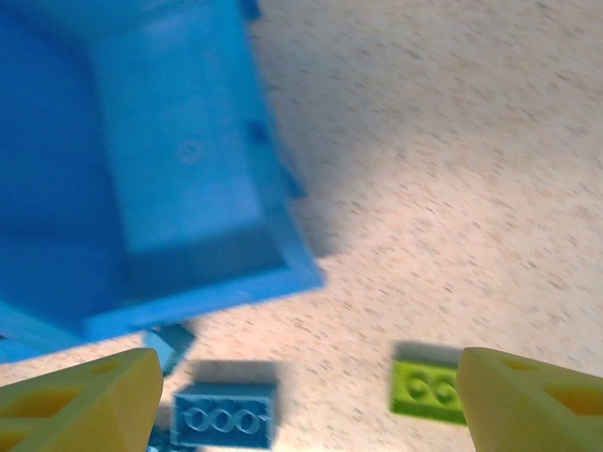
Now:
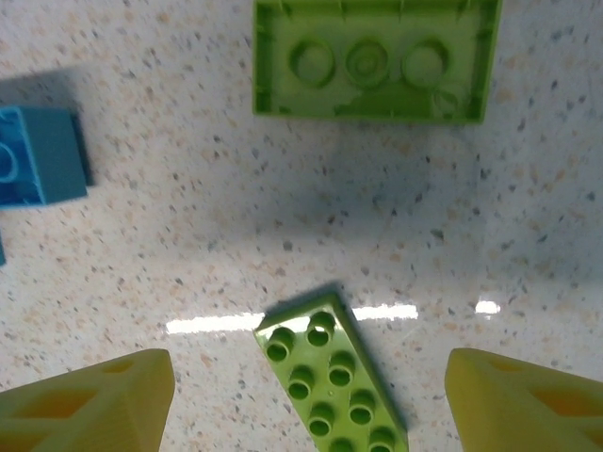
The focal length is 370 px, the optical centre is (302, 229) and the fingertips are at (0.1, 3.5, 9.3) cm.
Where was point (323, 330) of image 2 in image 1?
out of view
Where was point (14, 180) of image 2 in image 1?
[256, 432]
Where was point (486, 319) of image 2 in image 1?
out of view
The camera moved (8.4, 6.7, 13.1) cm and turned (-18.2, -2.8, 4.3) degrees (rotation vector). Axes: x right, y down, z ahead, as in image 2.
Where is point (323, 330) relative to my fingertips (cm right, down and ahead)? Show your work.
In image 1: out of view, so can't triangulate
Depth by eye: about 12.7 cm
Right of the camera = (x - centre x) * depth / focal length = (323 - 302) * 12.7 / 370 = 0.7 cm
Down from the camera = (y - centre y) * depth / focal length = (330 - 229) * 12.7 / 370 = 3.5 cm
Offset = (right, down, depth) - fingertips = (0.7, 3.5, 12.7) - (0.1, 3.5, 9.3) = (0.6, 0.0, 3.4) cm
Between the fingers? no
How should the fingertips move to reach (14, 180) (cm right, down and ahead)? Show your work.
In image 1: (256, 432)
Lens distortion: small
Without the rotation = (256, 432) rotated by (18.2, 2.8, -4.3) degrees = (288, 299)
Disparity in x = 288 - 14 = 274 px
Pixels from centre = 288 - 302 = -14 px
Depth = (focal length * move right - pixels from centre * move ahead) / disparity = (370 * 8.4 - (-14) * 13.1) / 274 = (3108 - (-183.4)) / 274 = 3291.4 / 274 = 12.0 cm
Right of the camera: about -9.5 cm
Down from the camera: about -1.6 cm
Offset = (right, down, depth) - fingertips = (-9.5, -1.6, 12.0) - (0.1, 3.5, 9.3) = (-9.6, -5.1, 2.7) cm
Between the fingers? no
